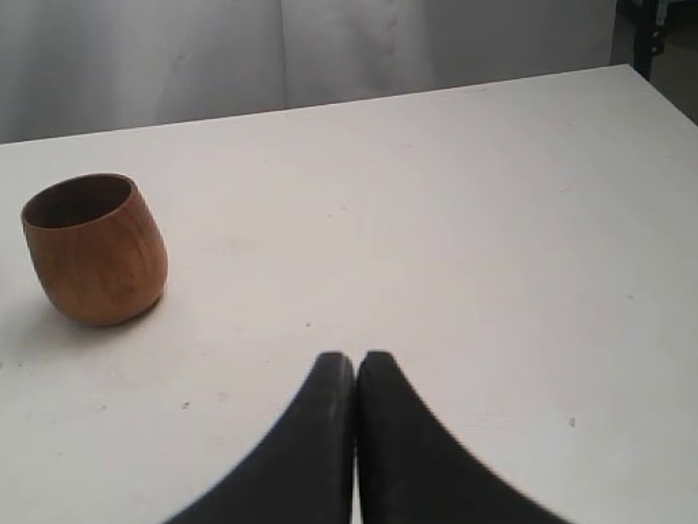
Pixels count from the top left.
### How far do you reckon the wooden cup seen at (94, 248) is from the spot at (668, 356)?
12.6 inches

### What's the depth of the spot at (141, 255) in this frame?
16.3 inches

### In terms of distance to the camera, which is greater: the wooden cup seen at (94, 248) or the spot at (335, 73)?
the spot at (335, 73)

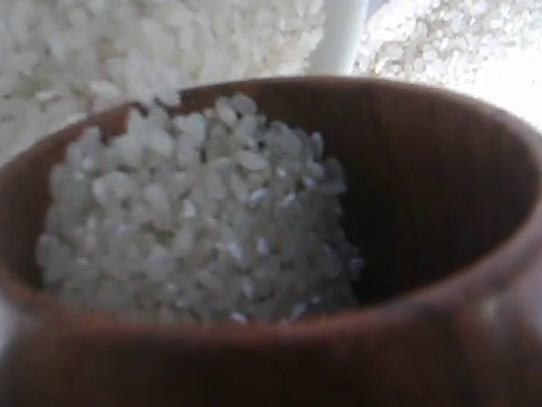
### How far do you reckon the spot at (5, 299) is from the spot at (453, 2)?
6.7 inches

### What's the depth of the spot at (136, 96) in this frame?
4.7 inches

### In terms of distance to the camera, which is greater: the spot at (5, 299) or the spot at (218, 116)?
the spot at (218, 116)

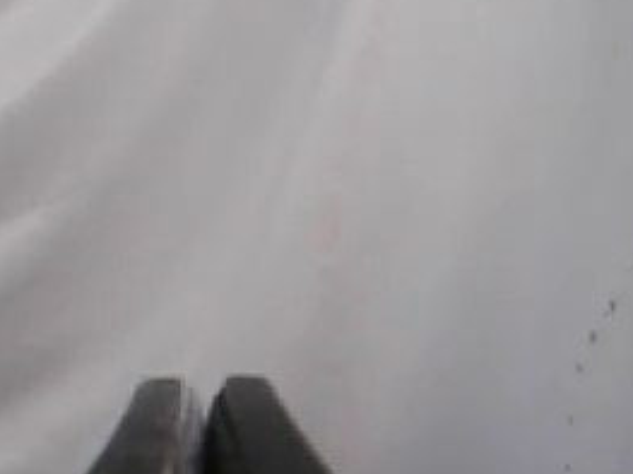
### How far do you reckon the spot at (270, 205) is from the spot at (369, 258)?
3.0 inches

### What's the depth of the spot at (369, 258) in this frame?
30.2 inches

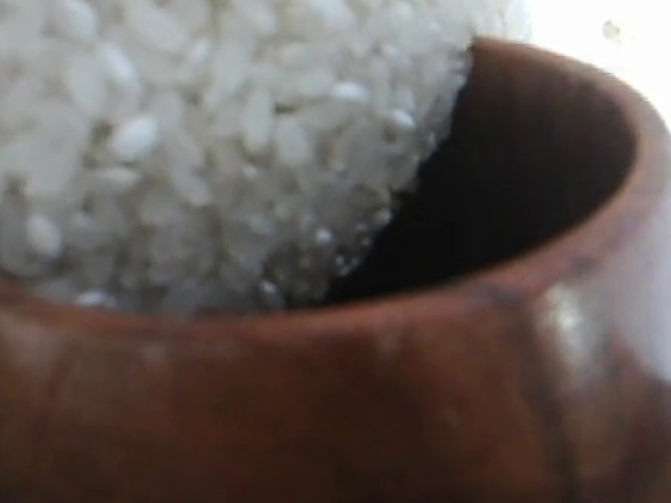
### How far do you reckon the spot at (649, 56) is from the cup seen at (291, 440)?
4.9 inches

### What's the depth of the spot at (403, 465) in this frame?
2.4 inches

